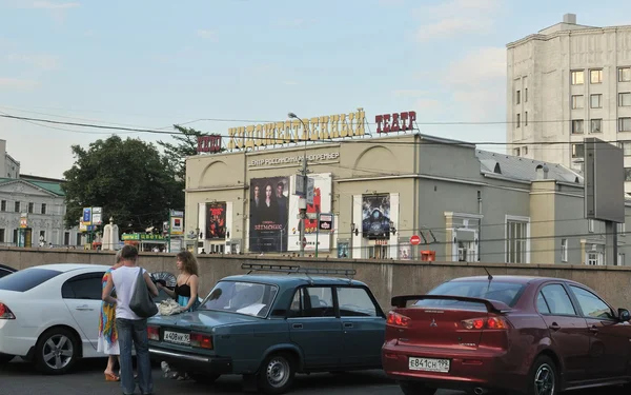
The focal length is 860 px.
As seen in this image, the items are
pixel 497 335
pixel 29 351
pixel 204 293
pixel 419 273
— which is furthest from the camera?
pixel 204 293

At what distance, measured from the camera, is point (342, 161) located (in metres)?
68.5

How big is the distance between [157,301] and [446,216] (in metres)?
52.9

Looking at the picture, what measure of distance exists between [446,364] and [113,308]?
184 inches

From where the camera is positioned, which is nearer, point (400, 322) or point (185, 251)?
point (400, 322)

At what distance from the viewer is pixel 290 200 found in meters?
71.6

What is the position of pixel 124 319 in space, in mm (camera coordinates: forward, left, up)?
(10234, 2270, -1451)

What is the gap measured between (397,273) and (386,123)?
44.8 metres

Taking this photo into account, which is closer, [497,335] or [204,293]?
[497,335]

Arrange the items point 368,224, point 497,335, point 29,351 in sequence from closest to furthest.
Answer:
point 497,335 → point 29,351 → point 368,224

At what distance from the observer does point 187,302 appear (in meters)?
12.4

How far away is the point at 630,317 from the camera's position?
11398 millimetres

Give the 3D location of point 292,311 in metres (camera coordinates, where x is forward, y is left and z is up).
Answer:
(11.42, 0.30, -1.51)

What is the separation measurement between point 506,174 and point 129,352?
6835cm

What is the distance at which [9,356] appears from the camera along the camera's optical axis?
13656 millimetres

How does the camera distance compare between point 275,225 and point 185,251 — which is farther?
point 275,225

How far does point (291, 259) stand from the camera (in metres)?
25.2

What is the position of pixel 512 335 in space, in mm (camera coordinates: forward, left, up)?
(9422, -2159, -1508)

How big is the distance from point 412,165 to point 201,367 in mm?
54274

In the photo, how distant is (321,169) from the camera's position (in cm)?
7031

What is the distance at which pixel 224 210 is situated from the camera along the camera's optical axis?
77250mm

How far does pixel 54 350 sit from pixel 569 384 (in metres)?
7.10

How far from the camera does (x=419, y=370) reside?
977 centimetres
